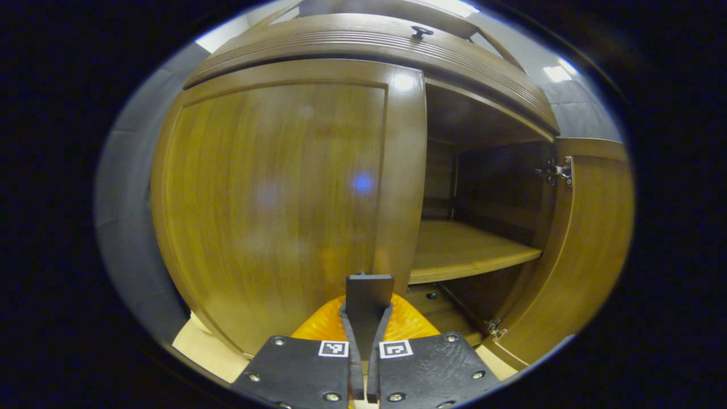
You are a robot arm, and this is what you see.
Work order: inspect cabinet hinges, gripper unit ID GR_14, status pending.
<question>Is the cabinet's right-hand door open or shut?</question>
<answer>Wide open</answer>
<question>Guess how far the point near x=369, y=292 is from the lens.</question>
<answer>The point near x=369, y=292 sits about 4.1 inches away.</answer>
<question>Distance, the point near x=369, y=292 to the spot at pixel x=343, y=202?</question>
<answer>The distance is about 2.8 inches.</answer>
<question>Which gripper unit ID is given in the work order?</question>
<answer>GR_14</answer>
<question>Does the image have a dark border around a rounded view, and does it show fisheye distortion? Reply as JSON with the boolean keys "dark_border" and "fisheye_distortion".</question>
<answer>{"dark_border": true, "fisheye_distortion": true}</answer>
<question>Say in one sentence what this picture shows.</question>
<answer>A black gripper with orange parts is in front of a brown wooden cabinet, seen through a wide-angle lens.</answer>
